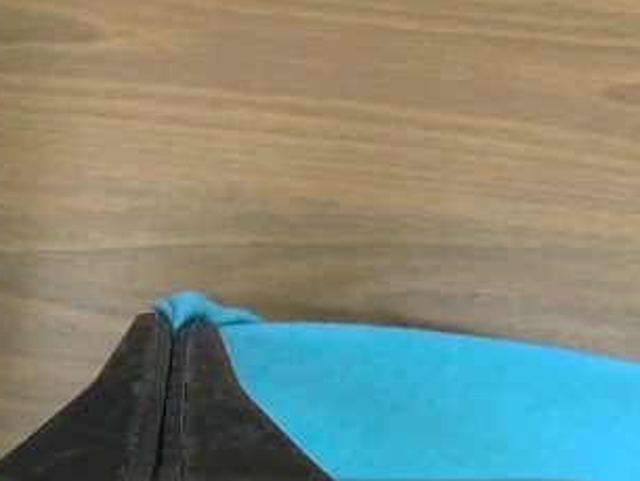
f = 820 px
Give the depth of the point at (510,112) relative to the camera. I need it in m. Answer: Estimated at 0.245 m.
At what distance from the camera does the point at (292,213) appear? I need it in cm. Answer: The camera is 23.5 cm from the point at (292,213).
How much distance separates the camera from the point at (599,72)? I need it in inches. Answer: Roughly 9.8 in.
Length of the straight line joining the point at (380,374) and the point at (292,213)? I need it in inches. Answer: Somewhere around 2.0 in.
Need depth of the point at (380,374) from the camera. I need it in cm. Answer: Somewhere near 23.4 cm.
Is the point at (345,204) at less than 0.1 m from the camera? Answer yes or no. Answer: No.
